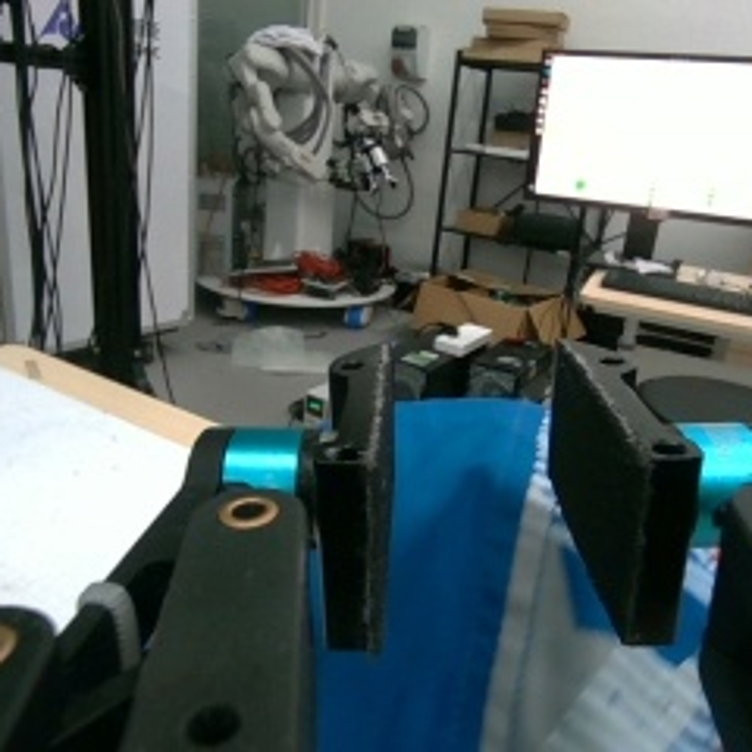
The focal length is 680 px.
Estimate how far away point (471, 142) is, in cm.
342.6
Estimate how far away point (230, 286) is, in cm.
314.0
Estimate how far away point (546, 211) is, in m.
3.226
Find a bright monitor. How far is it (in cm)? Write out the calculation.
Location: (668, 133)
Edges: (670, 213), (677, 53)
Span in pixels = √((677 − 670)² + (213 − 53)²) = 160 px
Real span ≈ 36.4 cm
Distance from the camera = focal length × real span ÷ span in pixels = 680 × 36.4 ÷ 160 = 154.7 cm
